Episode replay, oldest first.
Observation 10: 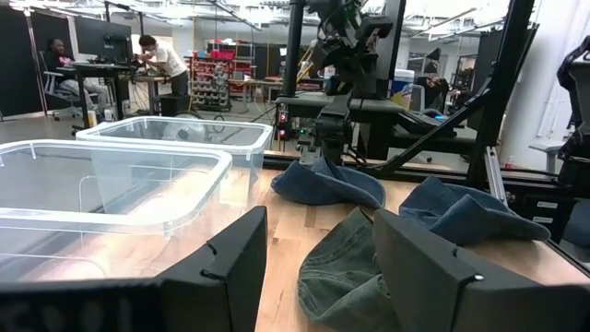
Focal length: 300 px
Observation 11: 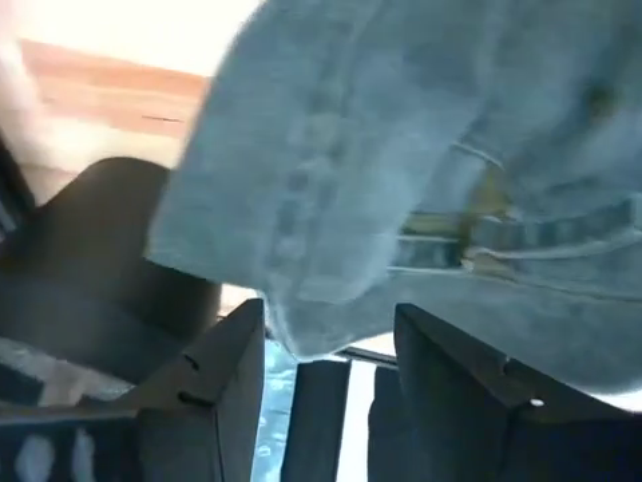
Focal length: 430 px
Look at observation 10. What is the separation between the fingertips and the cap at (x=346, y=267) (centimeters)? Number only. 27.7
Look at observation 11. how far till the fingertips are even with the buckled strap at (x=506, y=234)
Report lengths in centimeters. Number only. 6.5
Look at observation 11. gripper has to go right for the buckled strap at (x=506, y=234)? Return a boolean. true
